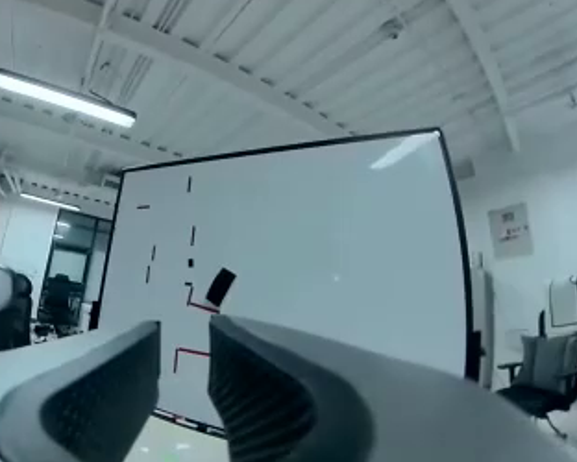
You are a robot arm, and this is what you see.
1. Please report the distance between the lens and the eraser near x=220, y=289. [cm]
86.2 cm
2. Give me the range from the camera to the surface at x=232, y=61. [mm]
1937 mm
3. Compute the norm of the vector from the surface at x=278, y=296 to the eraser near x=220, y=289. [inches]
7.0 in
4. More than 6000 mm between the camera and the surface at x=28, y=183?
nope
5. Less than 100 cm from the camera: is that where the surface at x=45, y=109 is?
nope
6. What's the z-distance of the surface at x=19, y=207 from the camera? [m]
2.741 m
